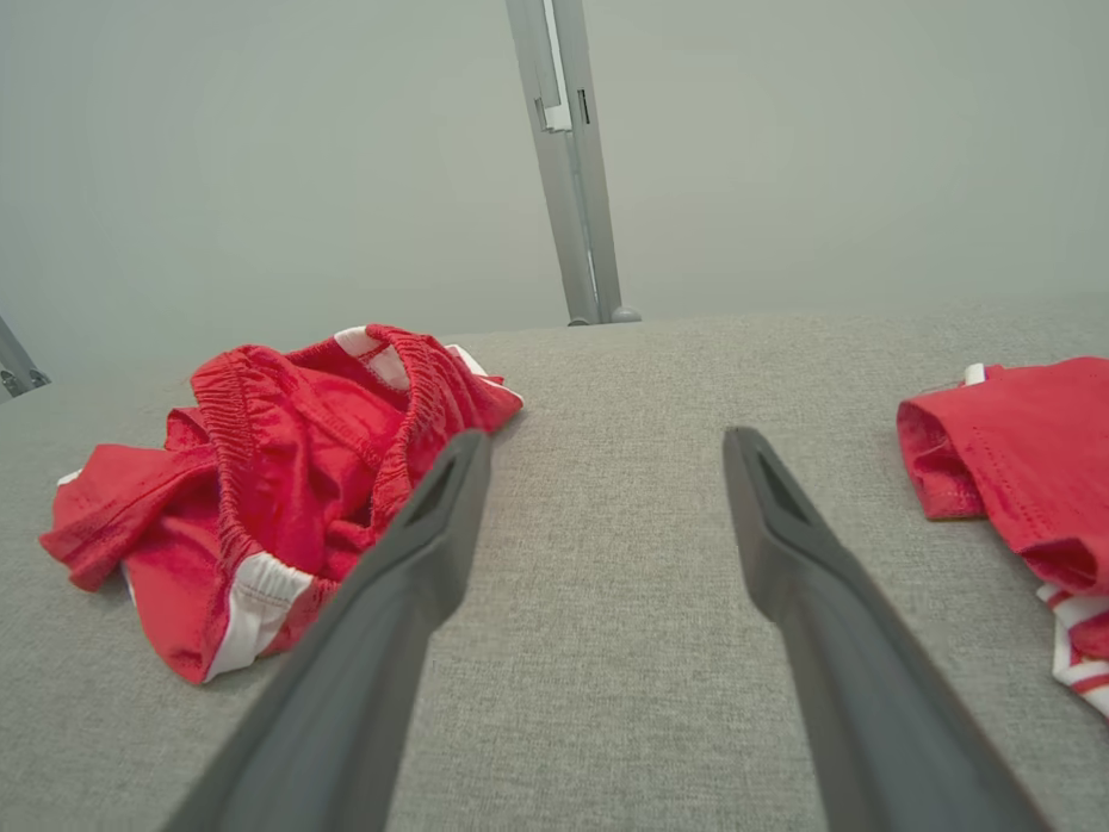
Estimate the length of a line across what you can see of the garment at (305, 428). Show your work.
True size ~ 16.0 cm
Edges: (136, 604), (401, 330)
Size in pixels = sqrt((401 - 136)**2 + (604 - 330)**2) = 381 px
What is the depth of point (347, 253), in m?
0.747
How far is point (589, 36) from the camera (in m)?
0.575
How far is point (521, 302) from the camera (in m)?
0.754
